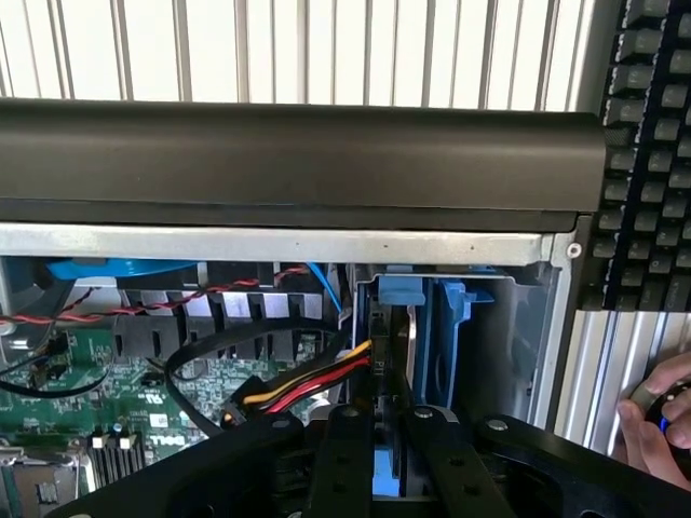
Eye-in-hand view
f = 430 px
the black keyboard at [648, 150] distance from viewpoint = 26.8 cm
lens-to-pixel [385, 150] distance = 13.0 cm
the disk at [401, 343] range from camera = 16.8 cm
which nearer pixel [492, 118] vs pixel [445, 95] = pixel [492, 118]
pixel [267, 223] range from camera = 13.5 cm
